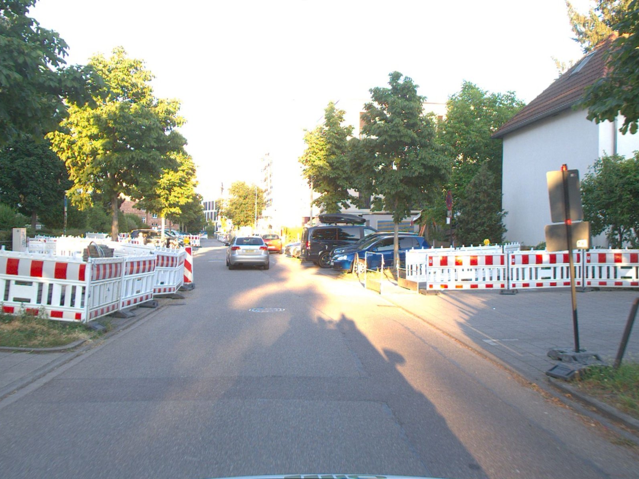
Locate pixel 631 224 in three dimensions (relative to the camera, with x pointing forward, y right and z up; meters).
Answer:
(18.04, 8.59, 0.40)

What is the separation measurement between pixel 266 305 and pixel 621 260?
9962mm

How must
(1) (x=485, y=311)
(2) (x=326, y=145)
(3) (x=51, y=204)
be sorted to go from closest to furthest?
(1) (x=485, y=311) → (2) (x=326, y=145) → (3) (x=51, y=204)

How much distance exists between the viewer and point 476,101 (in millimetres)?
32542

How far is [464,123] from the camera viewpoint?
3206 centimetres

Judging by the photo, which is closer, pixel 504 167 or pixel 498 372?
pixel 498 372

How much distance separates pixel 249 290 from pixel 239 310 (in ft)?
14.5

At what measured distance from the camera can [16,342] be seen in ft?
27.9

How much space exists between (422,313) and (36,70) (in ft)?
28.2

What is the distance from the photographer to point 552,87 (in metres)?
28.3

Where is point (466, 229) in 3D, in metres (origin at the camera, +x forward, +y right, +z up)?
(28.69, 6.48, 0.42)

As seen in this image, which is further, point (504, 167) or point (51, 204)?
point (51, 204)

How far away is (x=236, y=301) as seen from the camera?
49.7ft

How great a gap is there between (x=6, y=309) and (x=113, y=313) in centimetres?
242

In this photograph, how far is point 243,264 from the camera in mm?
26795

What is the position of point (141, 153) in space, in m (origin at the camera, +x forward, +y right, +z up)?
(20.19, -5.61, 2.60)

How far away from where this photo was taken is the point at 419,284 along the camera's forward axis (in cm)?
1937

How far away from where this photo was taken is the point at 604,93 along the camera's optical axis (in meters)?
8.88

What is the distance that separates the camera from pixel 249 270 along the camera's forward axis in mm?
26375

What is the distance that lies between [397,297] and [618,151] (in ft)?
34.1

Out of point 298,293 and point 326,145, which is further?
point 326,145

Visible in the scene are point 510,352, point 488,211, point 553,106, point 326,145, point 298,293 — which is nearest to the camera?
point 510,352

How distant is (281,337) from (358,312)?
12.6 feet
